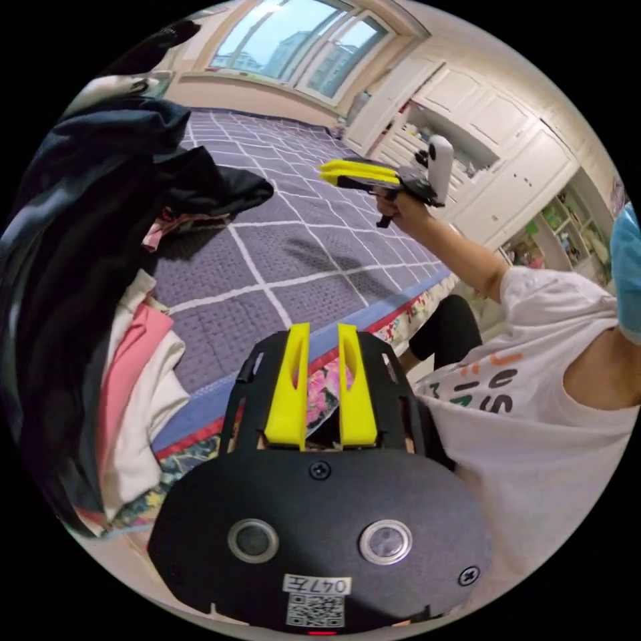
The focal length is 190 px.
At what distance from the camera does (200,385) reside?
21.0 cm

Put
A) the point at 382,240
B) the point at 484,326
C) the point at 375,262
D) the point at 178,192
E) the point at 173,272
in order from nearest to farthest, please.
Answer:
the point at 178,192
the point at 173,272
the point at 375,262
the point at 382,240
the point at 484,326

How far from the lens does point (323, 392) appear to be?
0.298 meters

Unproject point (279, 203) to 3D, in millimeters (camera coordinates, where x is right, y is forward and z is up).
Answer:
(-134, 491, 371)

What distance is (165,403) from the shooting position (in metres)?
0.165

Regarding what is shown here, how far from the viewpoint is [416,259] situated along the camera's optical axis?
2.858 ft

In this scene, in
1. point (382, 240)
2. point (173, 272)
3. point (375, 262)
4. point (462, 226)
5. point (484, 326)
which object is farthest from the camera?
point (484, 326)

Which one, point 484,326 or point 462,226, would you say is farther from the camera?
point 484,326

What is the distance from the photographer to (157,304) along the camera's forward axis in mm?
204

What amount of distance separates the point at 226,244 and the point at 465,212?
199.1 cm

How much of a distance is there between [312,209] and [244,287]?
0.431 metres

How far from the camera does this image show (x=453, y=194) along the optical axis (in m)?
1.260

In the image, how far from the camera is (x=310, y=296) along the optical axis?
372mm

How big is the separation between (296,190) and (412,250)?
68.1 centimetres

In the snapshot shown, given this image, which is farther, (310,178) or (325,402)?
(310,178)

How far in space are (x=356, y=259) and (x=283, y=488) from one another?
56.5cm

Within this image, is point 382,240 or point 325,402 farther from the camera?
point 382,240

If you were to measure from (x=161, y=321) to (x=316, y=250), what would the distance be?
37.9cm

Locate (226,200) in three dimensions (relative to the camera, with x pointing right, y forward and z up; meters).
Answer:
(-0.190, 0.292, 0.245)

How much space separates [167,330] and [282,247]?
0.980ft

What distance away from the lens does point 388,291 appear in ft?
1.789

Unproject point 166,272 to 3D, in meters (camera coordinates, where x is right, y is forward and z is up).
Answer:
(-0.269, 0.247, 0.090)

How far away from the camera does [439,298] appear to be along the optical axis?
0.854 m
